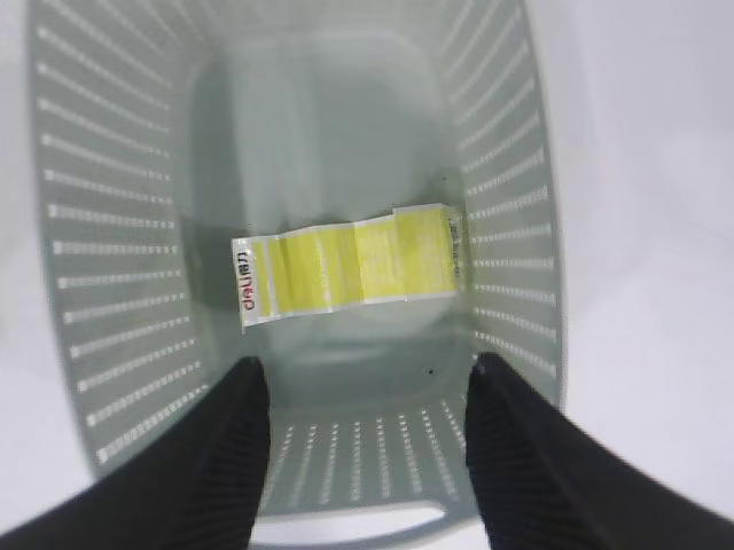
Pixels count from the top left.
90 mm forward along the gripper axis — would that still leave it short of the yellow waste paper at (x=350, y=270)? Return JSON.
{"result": true}
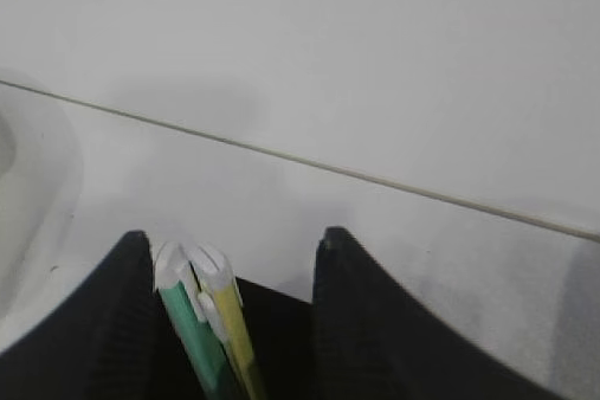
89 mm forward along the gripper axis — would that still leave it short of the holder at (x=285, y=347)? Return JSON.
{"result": false}
